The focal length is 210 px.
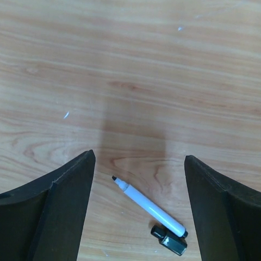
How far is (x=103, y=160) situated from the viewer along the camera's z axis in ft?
0.63

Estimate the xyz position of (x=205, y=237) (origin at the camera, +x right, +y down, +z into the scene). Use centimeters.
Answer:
(3.5, 5.1, 9.8)

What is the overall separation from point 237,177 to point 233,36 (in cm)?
13.1

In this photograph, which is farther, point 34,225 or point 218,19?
point 218,19

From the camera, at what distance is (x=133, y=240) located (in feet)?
0.64

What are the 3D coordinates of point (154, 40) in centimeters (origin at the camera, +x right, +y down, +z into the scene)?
(2.1, -8.0, 18.7)

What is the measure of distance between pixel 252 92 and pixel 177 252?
0.16m

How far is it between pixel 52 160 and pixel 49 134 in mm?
24

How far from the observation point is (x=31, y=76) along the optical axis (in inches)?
7.36

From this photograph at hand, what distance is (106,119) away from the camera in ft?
0.62

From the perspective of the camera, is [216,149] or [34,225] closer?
[34,225]

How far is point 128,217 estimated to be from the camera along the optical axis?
0.637ft

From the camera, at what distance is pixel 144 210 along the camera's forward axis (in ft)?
0.64

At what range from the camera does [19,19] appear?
18.4cm

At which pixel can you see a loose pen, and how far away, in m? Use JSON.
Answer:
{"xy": [150, 204], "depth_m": 0.189}

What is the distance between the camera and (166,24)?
0.613 feet

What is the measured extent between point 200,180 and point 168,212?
10.1cm
